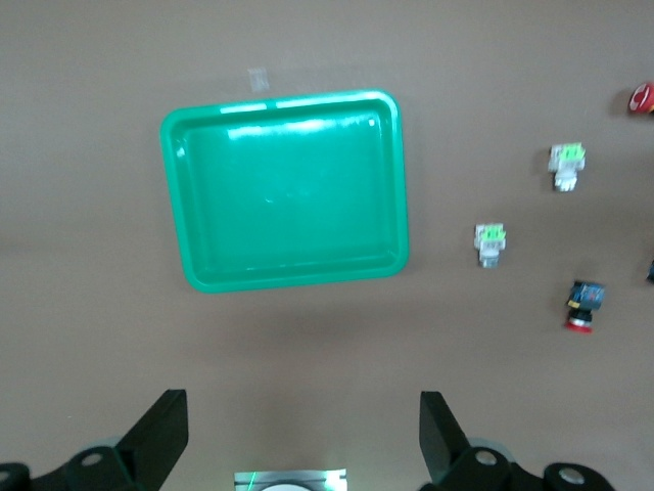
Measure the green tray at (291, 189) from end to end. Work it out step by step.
Physical size ≈ 32.9 cm
Opposite edges: (171, 203), (405, 180)
Size in the image = √((405 − 171)² + (203 − 180)²) = 235 px
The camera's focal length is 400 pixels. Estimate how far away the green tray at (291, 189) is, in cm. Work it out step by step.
Depth = focal length × physical size / size in the image = 400 × 32.9 / 235 = 56.0 cm
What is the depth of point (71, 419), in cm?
68.2
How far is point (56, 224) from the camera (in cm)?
60.0
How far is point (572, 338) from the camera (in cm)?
64.7
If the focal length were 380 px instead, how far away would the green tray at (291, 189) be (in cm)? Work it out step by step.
Depth = focal length × physical size / size in the image = 380 × 32.9 / 235 = 53.2 cm
